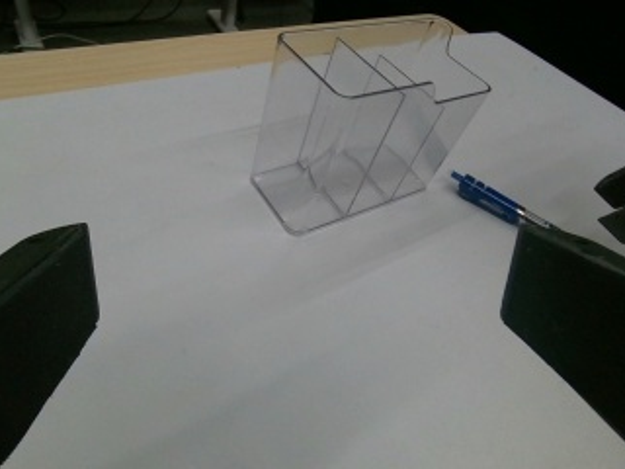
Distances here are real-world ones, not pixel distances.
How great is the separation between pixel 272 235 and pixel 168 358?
9.9 cm

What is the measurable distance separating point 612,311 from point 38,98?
351 mm

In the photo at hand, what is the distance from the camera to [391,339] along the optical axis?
0.240 meters

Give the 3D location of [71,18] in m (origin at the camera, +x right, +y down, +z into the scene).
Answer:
(-0.933, -0.836, 1.546)

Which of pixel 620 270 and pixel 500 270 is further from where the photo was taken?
pixel 500 270

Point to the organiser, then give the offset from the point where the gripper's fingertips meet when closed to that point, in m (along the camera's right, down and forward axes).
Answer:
(366,126), offset (0.027, -0.056, 0.104)

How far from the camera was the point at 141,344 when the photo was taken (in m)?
0.200

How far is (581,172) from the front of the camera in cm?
40.3

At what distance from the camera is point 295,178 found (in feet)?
0.803

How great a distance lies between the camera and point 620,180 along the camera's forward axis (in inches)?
11.93

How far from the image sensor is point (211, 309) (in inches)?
8.74

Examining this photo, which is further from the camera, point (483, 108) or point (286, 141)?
point (483, 108)

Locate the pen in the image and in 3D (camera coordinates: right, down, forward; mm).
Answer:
(491, 200), at (131, -25, 328)

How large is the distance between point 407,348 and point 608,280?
0.173 metres

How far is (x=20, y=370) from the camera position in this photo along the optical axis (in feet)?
0.202

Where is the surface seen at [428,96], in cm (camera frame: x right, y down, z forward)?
(6.1, -7.3, 23.1)

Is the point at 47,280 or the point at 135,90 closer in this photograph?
the point at 47,280

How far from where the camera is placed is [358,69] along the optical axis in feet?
0.781

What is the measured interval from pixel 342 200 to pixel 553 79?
1.333 feet
